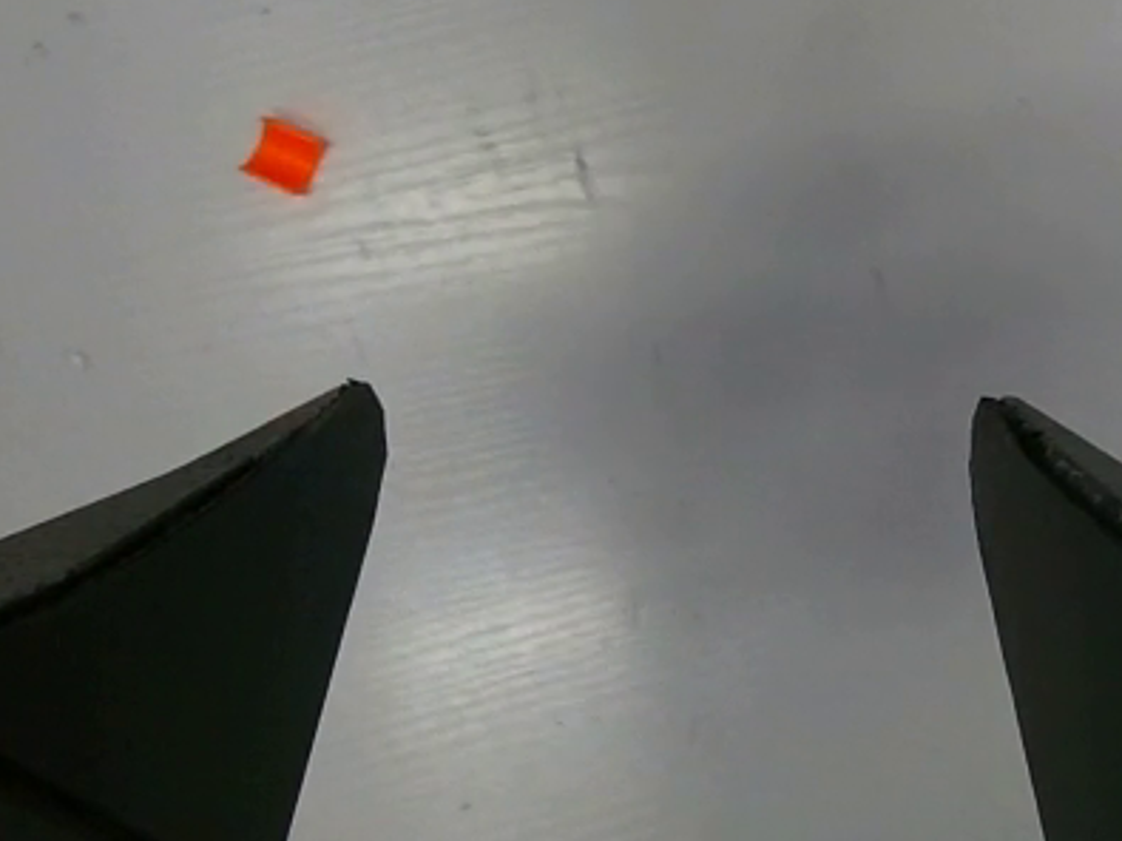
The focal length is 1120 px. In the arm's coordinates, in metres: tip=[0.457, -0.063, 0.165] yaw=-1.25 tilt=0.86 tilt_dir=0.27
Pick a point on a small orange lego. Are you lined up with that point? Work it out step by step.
Small orange lego: at (288, 157)
Where the gripper would land if lowered vertically: (667, 333)
Error right in the picture ~ -0.100 m
Error up in the picture ~ 0.046 m
Picture right, in the arm's axes = (cos(yaw), sin(yaw)) = (cos(-1.25), sin(-1.25)) = (0.315, -0.949)
Picture up, in the arm's axes = (-sin(yaw), cos(yaw)) = (0.949, 0.315)
Move = error right * picture right + error up * picture up = -0.100 * (0.315, -0.949) + 0.046 * (0.949, 0.315) = (0.012, 0.109) m
Target = tip + move = (0.457, -0.063) + (0.012, 0.109) = (0.469, 0.046) m
Distance to move = sqrt(0.012**2 + 0.109**2) = 0.110 m
Lined up (within 0.02 m)? 0.110 >= 0.02, so no
